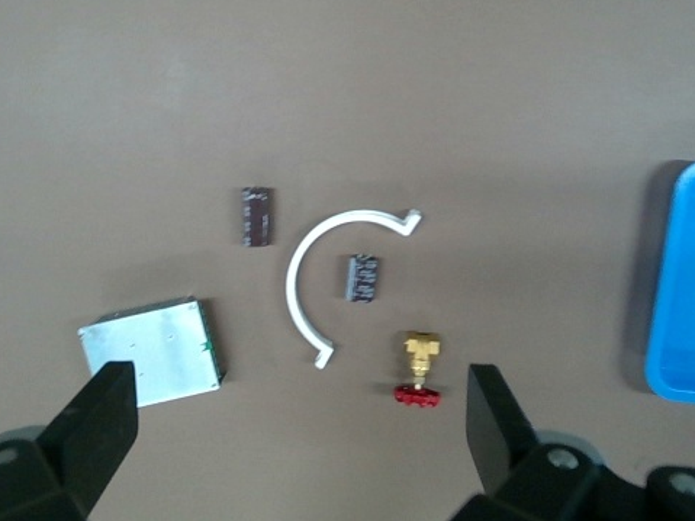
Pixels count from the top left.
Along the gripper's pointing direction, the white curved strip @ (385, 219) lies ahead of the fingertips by 43.0 cm.
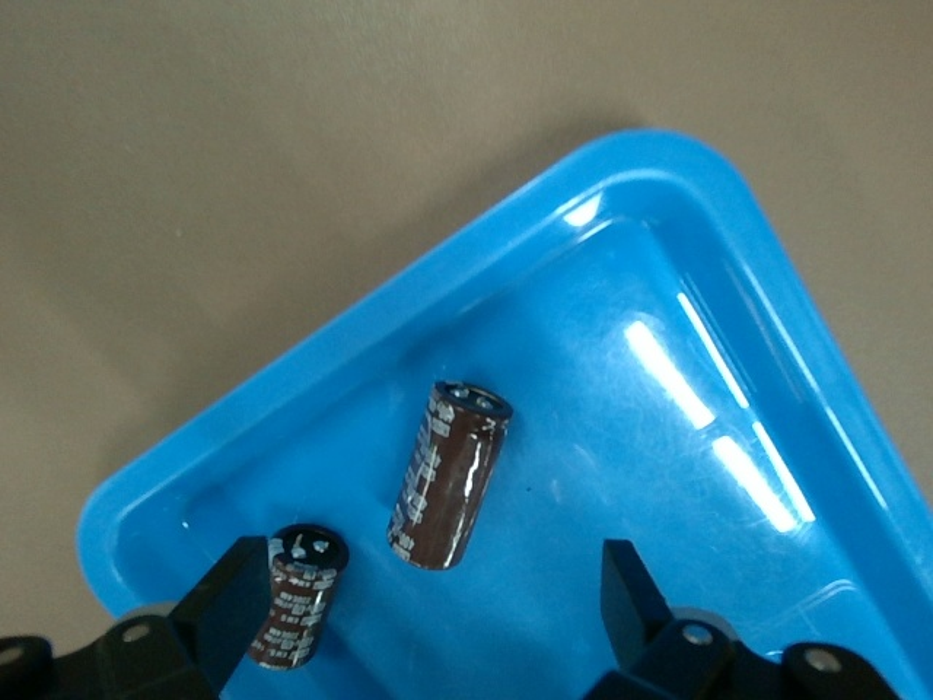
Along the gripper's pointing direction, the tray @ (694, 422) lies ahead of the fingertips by 4.7 cm.
